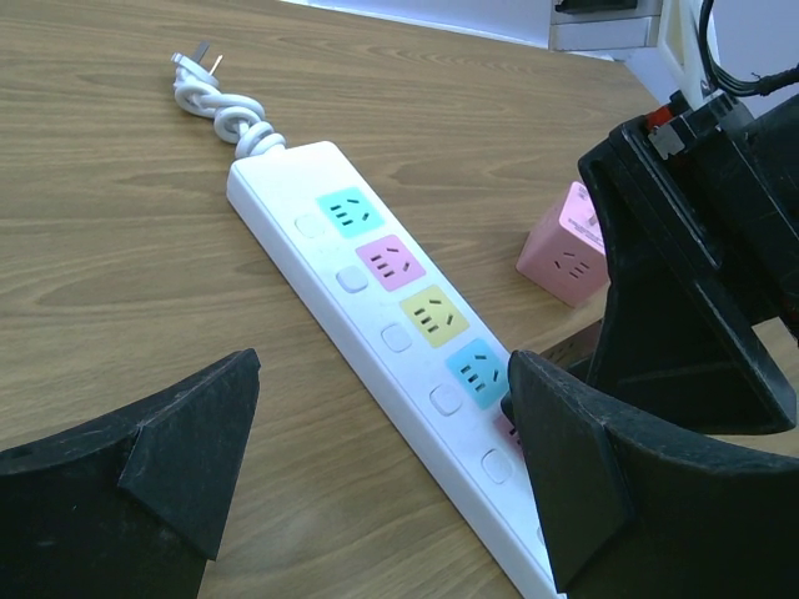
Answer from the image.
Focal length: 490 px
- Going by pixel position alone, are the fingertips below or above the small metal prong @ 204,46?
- below
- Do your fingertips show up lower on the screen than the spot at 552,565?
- no
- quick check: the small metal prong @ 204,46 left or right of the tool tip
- left
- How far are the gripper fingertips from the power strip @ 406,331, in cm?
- roughly 11.9 cm
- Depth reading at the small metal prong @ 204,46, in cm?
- roughly 38.0 cm
